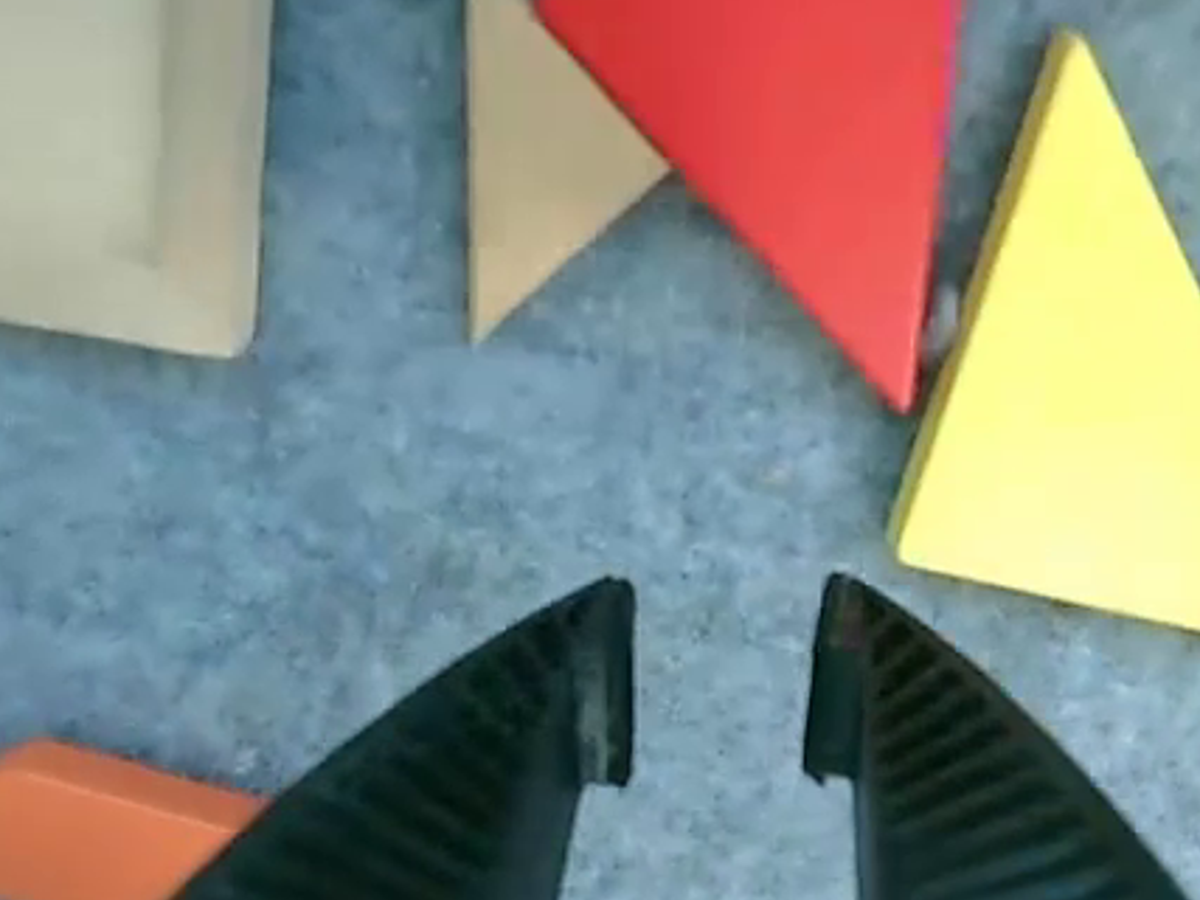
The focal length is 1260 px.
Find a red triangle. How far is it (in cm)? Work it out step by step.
Position in the image: (810, 21)
Edge pixels: (539, 10), (955, 59)
Apparent size = sqrt((955 - 539)^2 + (59 - 10)^2) = 419 px
True size ≈ 4.9 cm
Distance = focal length * true size / apparent size = 1260 * 4.9 / 419 = 14.7 cm
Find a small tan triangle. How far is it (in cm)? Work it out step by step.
Position in the image: (532, 142)
Edge pixels: (467, 136), (639, 133)
Apparent size = sqrt((639 - 467)^2 + (136 - 133)^2) = 172 px
True size ≈ 2.0 cm
Distance = focal length * true size / apparent size = 1260 * 2.0 / 172 = 14.7 cm
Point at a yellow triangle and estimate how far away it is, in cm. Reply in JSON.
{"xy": [1111, 412], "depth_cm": 16.3}
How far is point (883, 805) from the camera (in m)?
0.094
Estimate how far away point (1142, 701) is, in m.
0.187
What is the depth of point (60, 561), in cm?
18.1
